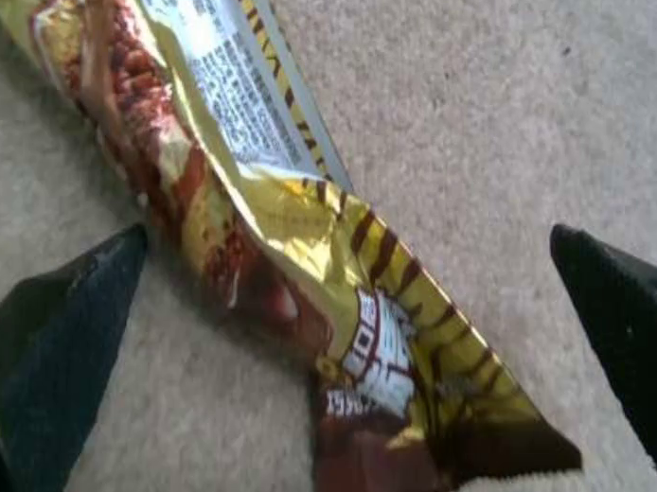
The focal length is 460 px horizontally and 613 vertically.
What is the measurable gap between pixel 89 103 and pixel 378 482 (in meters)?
0.113

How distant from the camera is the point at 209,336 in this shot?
13.5 centimetres

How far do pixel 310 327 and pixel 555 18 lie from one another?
0.170 metres

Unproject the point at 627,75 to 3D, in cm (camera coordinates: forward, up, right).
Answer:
(23.3, 6.4, 14.8)

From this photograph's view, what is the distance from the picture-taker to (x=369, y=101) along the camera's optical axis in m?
0.168

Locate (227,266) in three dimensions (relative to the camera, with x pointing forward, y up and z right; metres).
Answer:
(0.121, -0.004, -0.026)

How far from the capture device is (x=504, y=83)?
0.650 feet

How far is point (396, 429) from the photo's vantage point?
14.4 centimetres

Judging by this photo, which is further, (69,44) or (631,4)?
(631,4)

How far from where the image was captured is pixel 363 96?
167 mm

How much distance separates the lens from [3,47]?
0.398ft

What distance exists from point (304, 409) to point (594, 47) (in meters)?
0.191

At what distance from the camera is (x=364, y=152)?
0.538 ft

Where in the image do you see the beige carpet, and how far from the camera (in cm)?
(561, 36), 21.6 cm

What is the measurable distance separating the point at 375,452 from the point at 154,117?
0.096 meters

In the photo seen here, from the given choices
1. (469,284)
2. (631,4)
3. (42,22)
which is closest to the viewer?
(42,22)

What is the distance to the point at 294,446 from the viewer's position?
0.469 ft

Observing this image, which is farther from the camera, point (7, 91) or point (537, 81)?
point (537, 81)
